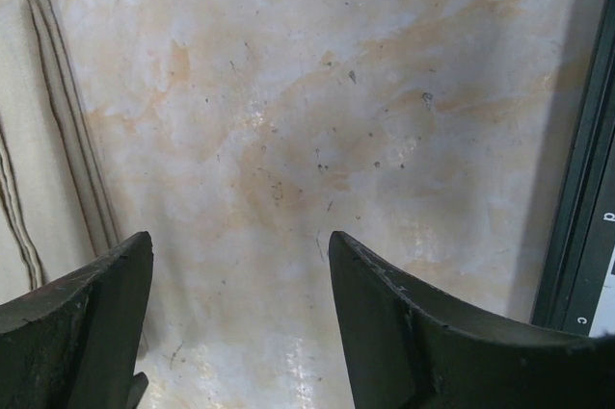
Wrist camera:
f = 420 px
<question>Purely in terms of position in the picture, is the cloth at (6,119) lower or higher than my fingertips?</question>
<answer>higher</answer>
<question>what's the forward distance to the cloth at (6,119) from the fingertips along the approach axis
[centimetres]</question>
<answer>14.5 centimeters</answer>
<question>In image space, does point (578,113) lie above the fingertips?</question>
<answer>yep</answer>
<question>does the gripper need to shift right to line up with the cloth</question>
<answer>nope</answer>
